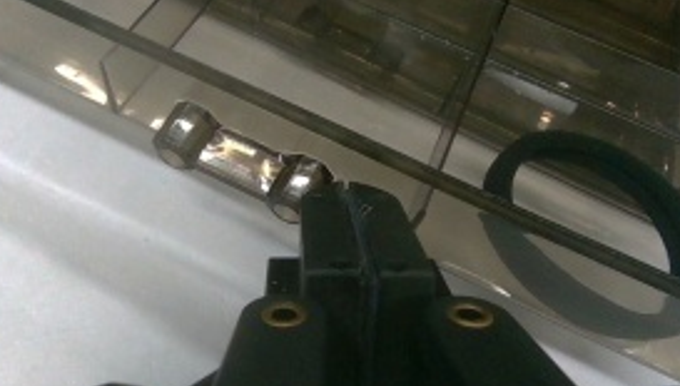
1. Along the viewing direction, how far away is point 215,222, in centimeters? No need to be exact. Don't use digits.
Fourteen centimetres.
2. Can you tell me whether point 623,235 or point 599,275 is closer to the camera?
Point 599,275.
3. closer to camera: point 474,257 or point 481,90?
Point 474,257.
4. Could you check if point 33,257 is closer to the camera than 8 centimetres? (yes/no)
No.
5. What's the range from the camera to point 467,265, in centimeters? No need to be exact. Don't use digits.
Eleven centimetres.
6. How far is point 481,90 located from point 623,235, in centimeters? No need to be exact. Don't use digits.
Six centimetres.
